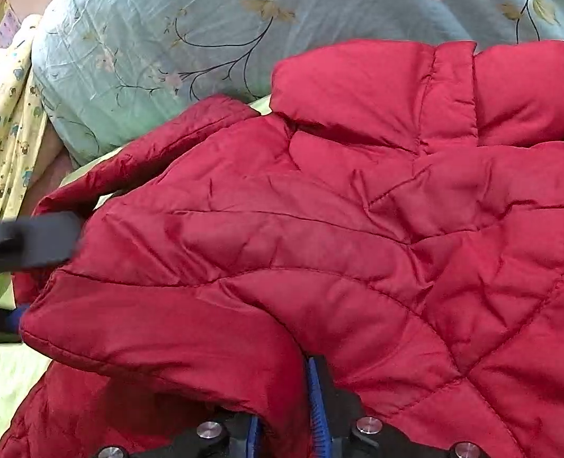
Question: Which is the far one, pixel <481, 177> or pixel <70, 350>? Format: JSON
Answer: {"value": "pixel <481, 177>"}

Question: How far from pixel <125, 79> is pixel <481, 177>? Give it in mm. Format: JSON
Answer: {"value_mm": 458}

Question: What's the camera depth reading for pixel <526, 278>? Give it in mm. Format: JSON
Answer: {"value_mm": 97}

